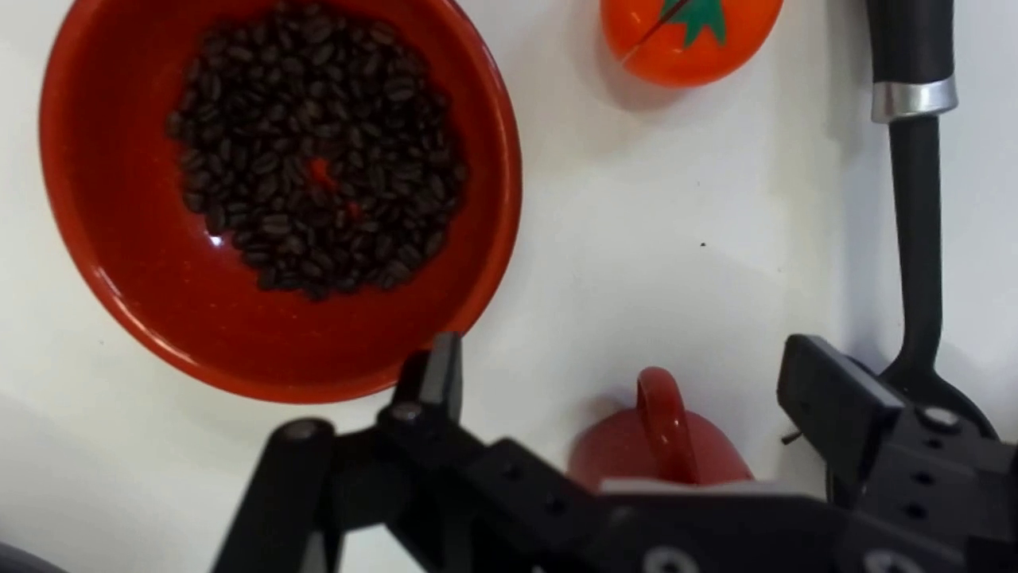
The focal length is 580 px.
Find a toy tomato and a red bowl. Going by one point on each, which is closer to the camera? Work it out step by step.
Toy tomato: pixel (684, 42), depth ≈ 18.8 cm
Red bowl: pixel (281, 348), depth ≈ 23.2 cm
Compare the depths: 18.8 < 23.2
Closer: toy tomato
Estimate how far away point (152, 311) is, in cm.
22.0
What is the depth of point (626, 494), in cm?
9.7
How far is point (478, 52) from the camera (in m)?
0.18
